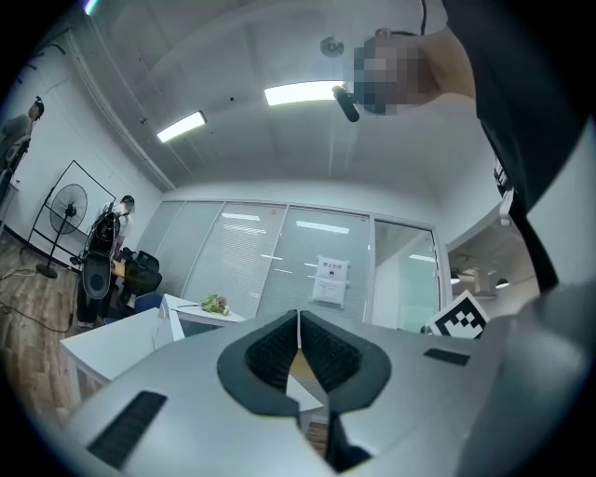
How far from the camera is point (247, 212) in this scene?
2126 millimetres

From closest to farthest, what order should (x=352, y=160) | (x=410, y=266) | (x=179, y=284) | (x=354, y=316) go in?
(x=354, y=316) < (x=410, y=266) < (x=179, y=284) < (x=352, y=160)

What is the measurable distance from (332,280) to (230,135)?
3.384 metres

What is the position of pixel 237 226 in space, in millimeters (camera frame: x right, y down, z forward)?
(-908, -179, 2039)

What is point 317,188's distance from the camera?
2.151 m

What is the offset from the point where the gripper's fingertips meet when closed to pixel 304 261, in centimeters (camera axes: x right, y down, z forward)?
(8.0, 21.9, 154.9)

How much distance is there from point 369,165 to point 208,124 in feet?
11.294

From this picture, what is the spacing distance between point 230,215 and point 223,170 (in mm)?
1469

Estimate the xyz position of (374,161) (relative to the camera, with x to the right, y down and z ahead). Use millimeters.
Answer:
(1425, -1425, 2216)

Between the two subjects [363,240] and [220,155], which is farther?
[220,155]

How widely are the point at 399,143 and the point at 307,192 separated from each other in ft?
5.929

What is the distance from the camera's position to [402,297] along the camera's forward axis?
1380 mm

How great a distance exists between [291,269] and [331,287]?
514mm

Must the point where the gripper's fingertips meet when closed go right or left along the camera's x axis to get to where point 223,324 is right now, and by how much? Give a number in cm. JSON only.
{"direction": "left", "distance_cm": 40.3}

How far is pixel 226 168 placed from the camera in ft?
9.309

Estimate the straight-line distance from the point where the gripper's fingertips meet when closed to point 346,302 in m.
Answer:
1.528

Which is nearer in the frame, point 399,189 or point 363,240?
point 363,240

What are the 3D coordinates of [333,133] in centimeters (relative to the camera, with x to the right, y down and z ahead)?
(61.5, -178.7, 202.5)

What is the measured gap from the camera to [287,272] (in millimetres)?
1633

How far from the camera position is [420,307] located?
1.277 metres

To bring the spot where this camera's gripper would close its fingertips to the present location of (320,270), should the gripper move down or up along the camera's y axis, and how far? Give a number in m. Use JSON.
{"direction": "down", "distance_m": 0.314}

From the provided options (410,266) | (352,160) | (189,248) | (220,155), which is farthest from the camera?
(220,155)

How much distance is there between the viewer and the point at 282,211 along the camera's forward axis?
6.665 ft

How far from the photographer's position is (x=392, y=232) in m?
1.739

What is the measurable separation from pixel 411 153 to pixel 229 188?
133.66 inches

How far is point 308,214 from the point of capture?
1.936 metres
